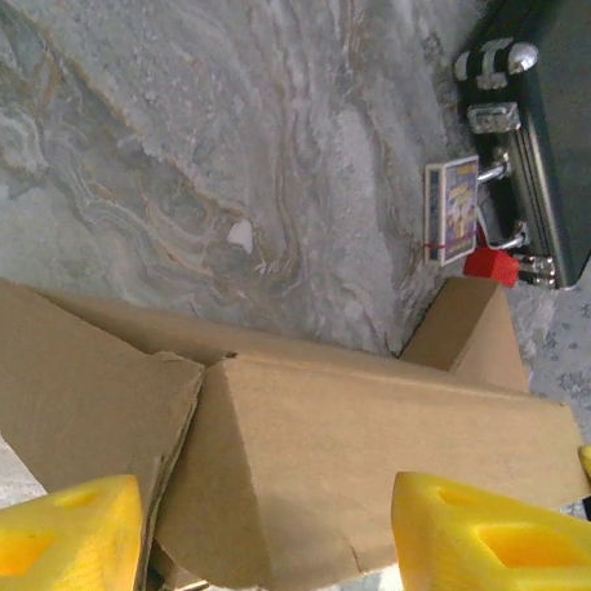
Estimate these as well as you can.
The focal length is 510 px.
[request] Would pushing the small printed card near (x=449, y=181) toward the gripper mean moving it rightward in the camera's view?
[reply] no
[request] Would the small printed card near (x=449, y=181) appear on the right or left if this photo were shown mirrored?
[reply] left
